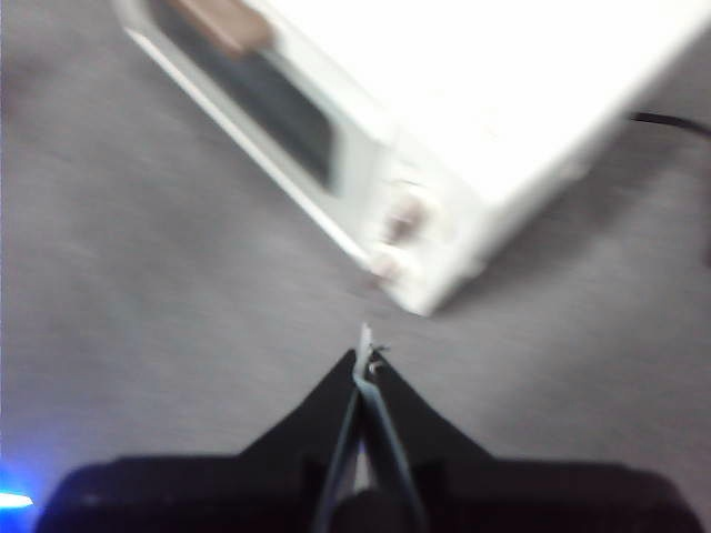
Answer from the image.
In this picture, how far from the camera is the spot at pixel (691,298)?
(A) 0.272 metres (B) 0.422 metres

(B) 0.422 metres

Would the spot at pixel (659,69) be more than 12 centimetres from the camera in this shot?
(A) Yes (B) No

(A) Yes

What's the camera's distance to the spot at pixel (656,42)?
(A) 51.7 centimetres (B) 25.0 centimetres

(B) 25.0 centimetres

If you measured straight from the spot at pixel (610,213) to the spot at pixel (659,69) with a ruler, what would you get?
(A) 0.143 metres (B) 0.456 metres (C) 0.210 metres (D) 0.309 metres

(C) 0.210 metres

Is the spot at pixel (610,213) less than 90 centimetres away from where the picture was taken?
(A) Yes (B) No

(A) Yes

